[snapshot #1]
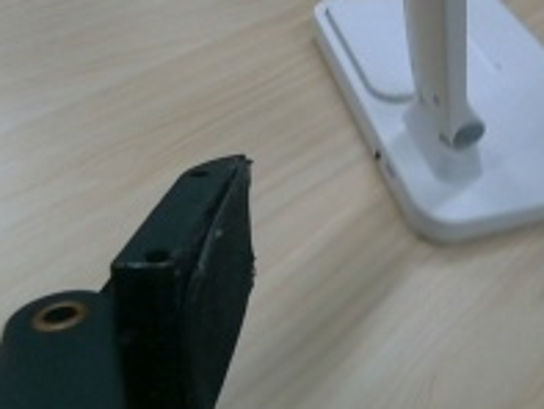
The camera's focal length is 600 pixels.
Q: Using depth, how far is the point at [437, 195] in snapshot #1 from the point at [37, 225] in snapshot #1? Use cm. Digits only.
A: 16.3
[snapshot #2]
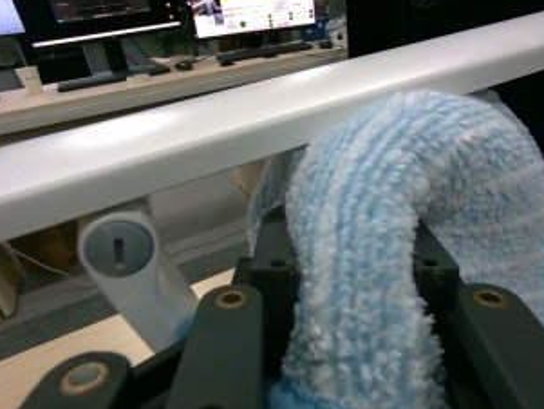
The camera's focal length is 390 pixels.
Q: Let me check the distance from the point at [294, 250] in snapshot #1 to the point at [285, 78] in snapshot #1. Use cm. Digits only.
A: 11.3
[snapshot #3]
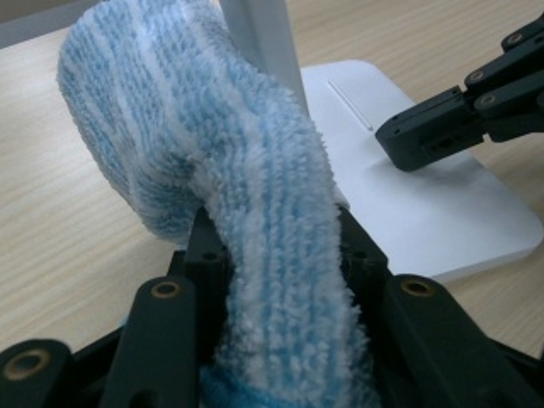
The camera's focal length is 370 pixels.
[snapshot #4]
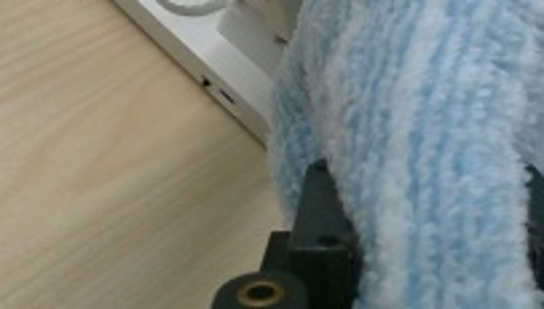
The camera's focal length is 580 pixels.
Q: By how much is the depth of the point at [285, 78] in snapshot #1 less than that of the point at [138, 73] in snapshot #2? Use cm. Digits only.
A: 137.5
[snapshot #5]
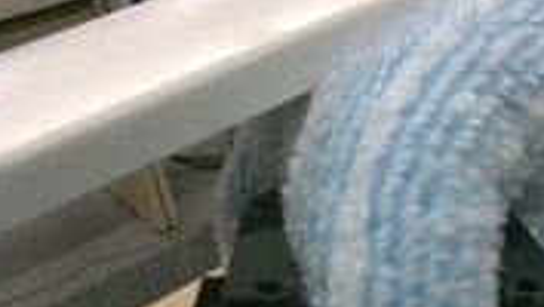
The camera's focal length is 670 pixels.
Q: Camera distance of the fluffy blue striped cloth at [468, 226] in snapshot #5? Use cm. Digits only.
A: 7.6
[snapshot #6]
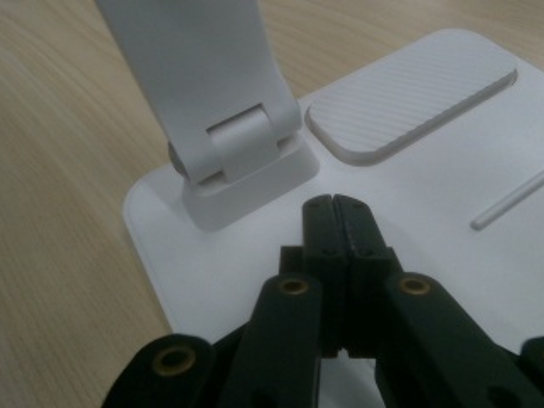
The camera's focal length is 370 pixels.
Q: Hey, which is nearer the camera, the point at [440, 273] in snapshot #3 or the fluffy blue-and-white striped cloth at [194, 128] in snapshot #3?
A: fluffy blue-and-white striped cloth at [194, 128] in snapshot #3
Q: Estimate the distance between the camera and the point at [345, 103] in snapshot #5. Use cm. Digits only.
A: 8.9
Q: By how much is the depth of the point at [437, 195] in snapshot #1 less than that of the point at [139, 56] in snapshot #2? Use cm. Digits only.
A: 171.2
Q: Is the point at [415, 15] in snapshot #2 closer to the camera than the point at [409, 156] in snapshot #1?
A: no
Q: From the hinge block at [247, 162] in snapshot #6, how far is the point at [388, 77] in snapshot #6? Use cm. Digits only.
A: 7.7
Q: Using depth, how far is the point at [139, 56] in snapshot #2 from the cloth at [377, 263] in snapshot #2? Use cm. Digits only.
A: 211.6
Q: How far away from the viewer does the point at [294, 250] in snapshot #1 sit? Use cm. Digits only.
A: 24.7
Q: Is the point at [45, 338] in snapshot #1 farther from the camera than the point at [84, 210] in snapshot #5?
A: no
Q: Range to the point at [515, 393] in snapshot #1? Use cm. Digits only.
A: 20.4
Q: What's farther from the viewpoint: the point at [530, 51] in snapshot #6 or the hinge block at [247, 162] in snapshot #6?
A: point at [530, 51] in snapshot #6
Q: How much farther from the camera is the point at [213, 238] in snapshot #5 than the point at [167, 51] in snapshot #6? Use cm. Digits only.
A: 173.9
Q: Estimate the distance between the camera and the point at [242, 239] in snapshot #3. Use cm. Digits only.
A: 7.9
